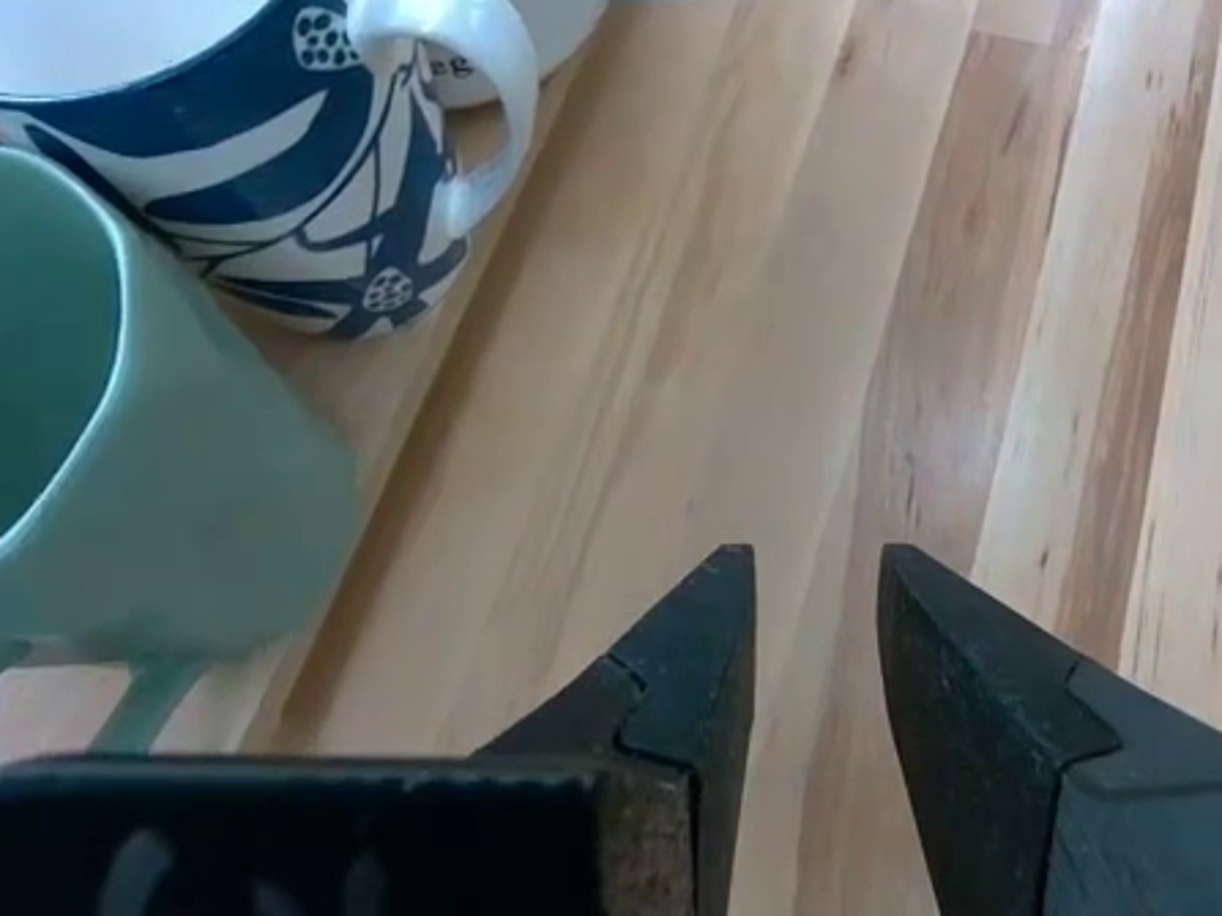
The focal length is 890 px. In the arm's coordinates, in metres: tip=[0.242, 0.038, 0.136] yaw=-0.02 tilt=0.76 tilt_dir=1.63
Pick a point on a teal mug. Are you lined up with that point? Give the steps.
Teal mug: at (113, 488)
Spot straight below the gripper: (826, 715)
Offset right in the image: about -0.110 m
Offset up in the image: about 0.021 m
Image right, in the arm's axes = (cos(yaw), sin(yaw)) = (cos(-0.02), sin(-0.02)) = (1.000, -0.020)
Image up, in the arm's axes = (-sin(yaw), cos(yaw)) = (0.020, 1.000)
Move = offset right * image right + offset up * image up = -0.110 * (1.000, -0.020) + 0.021 * (0.020, 1.000) = (-0.110, 0.023) m
Goal = tip + move = (0.242, 0.038) + (-0.110, 0.023) = (0.132, 0.061) m
Distance to move = sqrt((-0.110)^2 + 0.023^2) = 0.112 m
Lined up (within 0.02 m)? 0.112 >= 0.02, so no
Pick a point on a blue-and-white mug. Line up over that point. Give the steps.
Blue-and-white mug: at (189, 58)
Spot straight below the gripper: (826, 715)
Offset right in the image: about -0.104 m
Offset up in the image: about 0.090 m
Image right, in the arm's axes = (cos(yaw), sin(yaw)) = (cos(-0.02), sin(-0.02)) = (1.000, -0.020)
Image up, in the arm's axes = (-sin(yaw), cos(yaw)) = (0.020, 1.000)
Move = offset right * image right + offset up * image up = -0.104 * (1.000, -0.020) + 0.090 * (0.020, 1.000) = (-0.102, 0.092) m
Goal = tip + move = (0.242, 0.038) + (-0.102, 0.092) = (0.140, 0.130) m
Distance to move = sqrt((-0.102)^2 + 0.092^2) = 0.137 m
Lined up before the move (within 0.02 m)? 0.137 >= 0.02, so no
